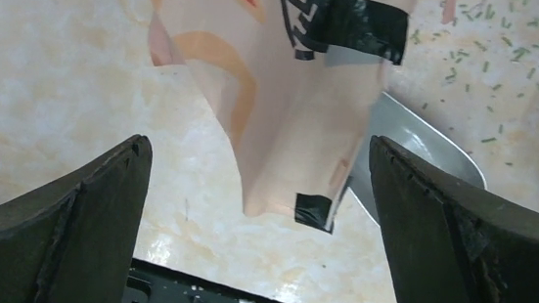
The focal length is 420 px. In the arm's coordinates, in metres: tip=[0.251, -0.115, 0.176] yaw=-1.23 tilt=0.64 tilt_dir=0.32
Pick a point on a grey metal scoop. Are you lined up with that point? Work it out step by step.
Grey metal scoop: at (397, 124)
Where the gripper would land if lowered vertically: (258, 127)
Gap right in the image: about 0.106 m
Gap up in the image: about -0.041 m
Image right, in the arm's axes = (cos(yaw), sin(yaw)) = (cos(-1.23), sin(-1.23)) = (0.334, -0.942)
Image up, in the arm's axes = (-sin(yaw), cos(yaw)) = (0.942, 0.334)
Move = gap right * image right + gap up * image up = 0.106 * (0.334, -0.942) + (-0.041) * (0.942, 0.334) = (-0.003, -0.114) m
Goal = tip + move = (0.251, -0.115) + (-0.003, -0.114) = (0.248, -0.229) m
Distance to move = sqrt((-0.003)^2 + (-0.114)^2) = 0.114 m
Lined up (within 0.02 m)? 0.114 >= 0.02, so no
